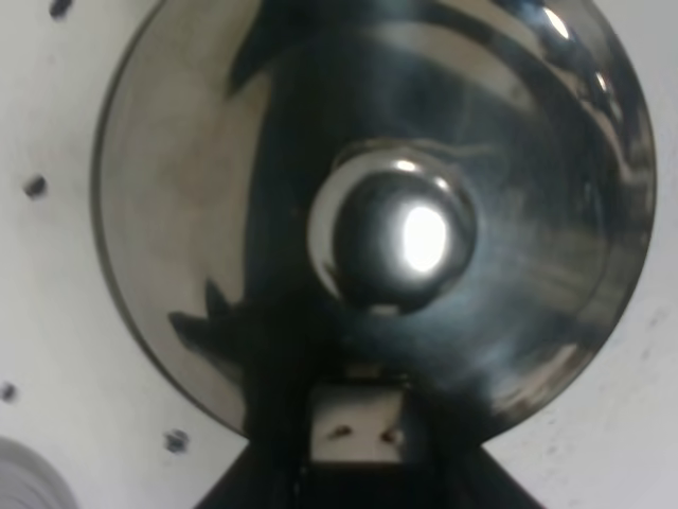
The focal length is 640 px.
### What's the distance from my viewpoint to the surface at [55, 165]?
271 millimeters

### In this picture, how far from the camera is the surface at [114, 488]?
272 millimeters

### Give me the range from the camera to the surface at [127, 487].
270 millimeters

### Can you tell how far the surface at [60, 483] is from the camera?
279 millimeters

